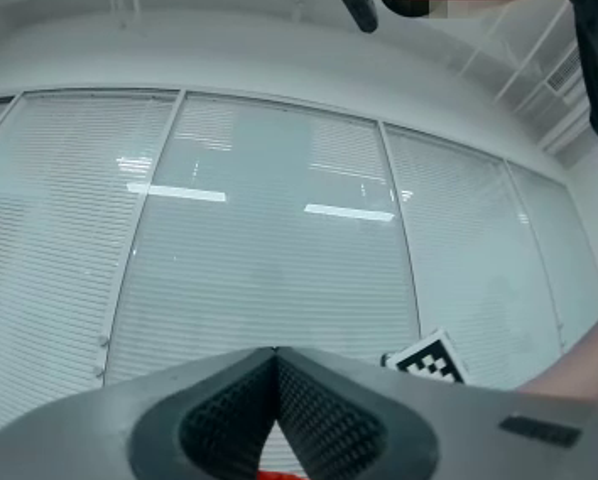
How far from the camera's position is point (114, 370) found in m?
0.611

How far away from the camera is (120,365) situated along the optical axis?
62.3cm

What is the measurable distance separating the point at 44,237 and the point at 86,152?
1.344 feet

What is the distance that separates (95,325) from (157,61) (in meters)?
1.396

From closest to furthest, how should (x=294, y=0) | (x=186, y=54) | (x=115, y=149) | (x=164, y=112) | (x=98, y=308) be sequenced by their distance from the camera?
(x=98, y=308)
(x=115, y=149)
(x=164, y=112)
(x=186, y=54)
(x=294, y=0)

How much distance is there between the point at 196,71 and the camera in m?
1.138

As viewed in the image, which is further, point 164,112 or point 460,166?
point 460,166

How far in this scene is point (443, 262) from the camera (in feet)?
3.455

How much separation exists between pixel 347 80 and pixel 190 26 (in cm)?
117.7

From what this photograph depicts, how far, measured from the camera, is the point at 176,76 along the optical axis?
1089 mm

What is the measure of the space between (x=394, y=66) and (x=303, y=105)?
1046mm

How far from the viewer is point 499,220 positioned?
4.180ft

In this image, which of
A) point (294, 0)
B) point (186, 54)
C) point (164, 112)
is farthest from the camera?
point (294, 0)

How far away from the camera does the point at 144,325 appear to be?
68.8 centimetres

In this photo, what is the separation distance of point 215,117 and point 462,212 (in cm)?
130.4

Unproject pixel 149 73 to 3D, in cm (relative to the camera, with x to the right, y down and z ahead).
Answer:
(-79.5, -90.0, 106.1)

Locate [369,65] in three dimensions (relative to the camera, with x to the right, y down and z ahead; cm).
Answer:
(52.7, -122.2, 155.3)

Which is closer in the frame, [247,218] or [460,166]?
[247,218]

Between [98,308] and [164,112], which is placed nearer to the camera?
[98,308]

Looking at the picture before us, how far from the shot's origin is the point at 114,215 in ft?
2.552

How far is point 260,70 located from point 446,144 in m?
1.190

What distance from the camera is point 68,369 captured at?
1.841 feet

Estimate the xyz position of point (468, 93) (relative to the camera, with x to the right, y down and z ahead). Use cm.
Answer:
(150.7, -121.8, 181.8)
